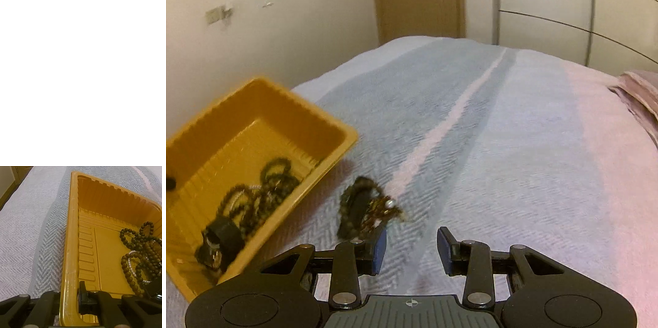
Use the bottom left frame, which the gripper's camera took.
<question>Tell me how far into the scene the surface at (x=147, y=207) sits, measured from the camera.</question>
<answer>319 millimeters</answer>
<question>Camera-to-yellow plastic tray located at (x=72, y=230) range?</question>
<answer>155 millimeters</answer>
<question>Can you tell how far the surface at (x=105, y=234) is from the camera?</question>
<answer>276 millimeters</answer>
